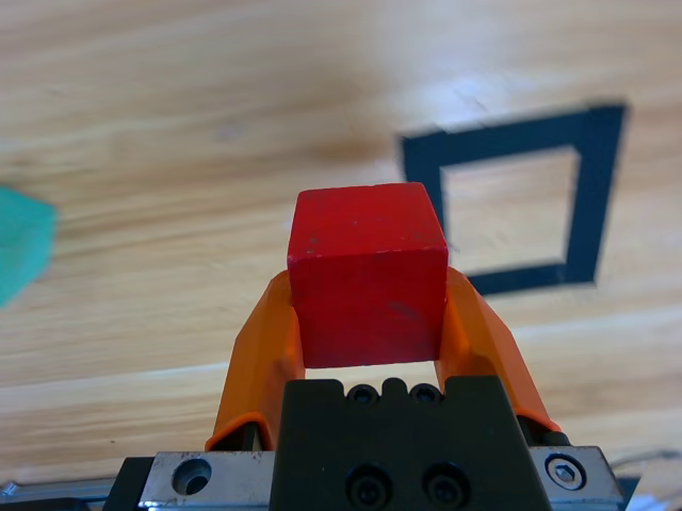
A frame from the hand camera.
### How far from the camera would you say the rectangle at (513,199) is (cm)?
Roughly 20.9 centimeters

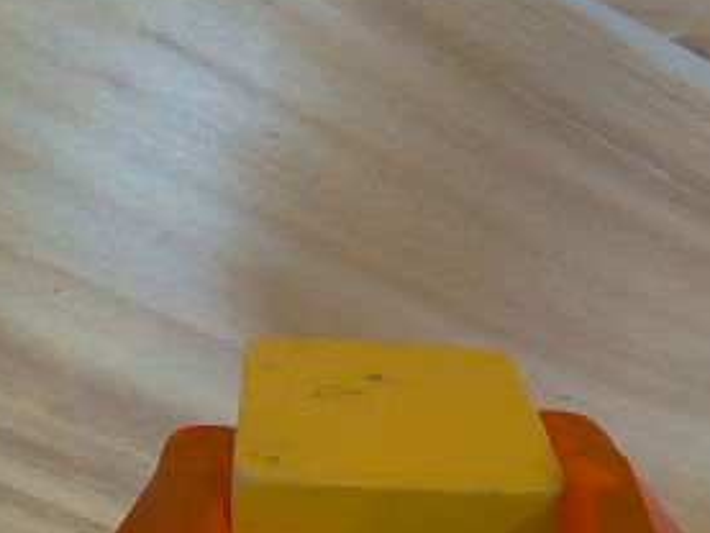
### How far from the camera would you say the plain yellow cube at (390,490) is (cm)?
Roughly 11.7 centimeters

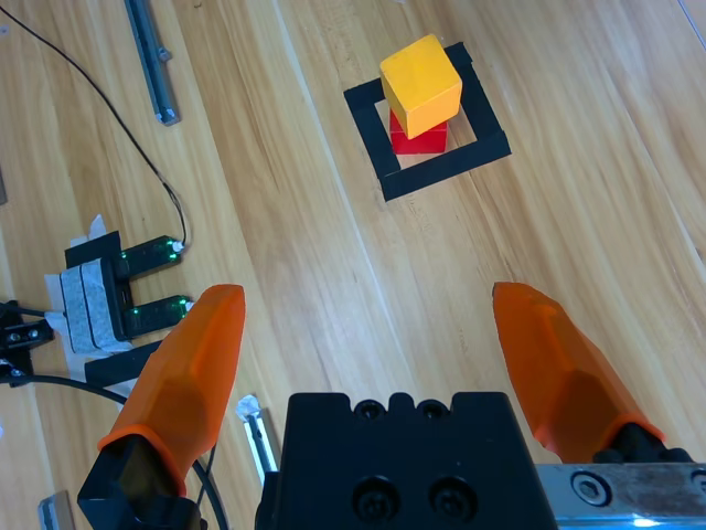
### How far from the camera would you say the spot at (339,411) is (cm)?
Roughly 7.9 centimeters

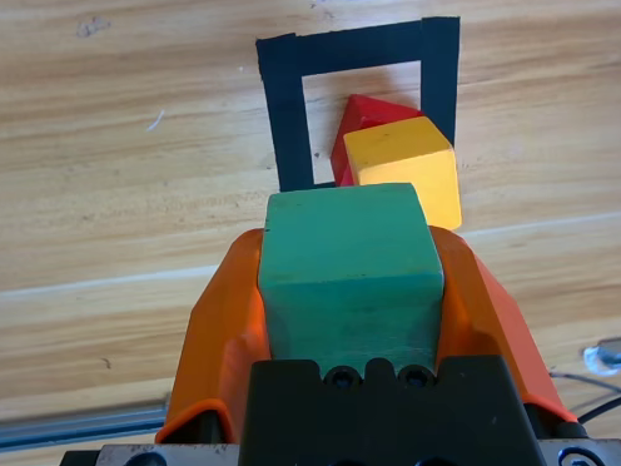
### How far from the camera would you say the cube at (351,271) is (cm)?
Roughly 11.3 centimeters

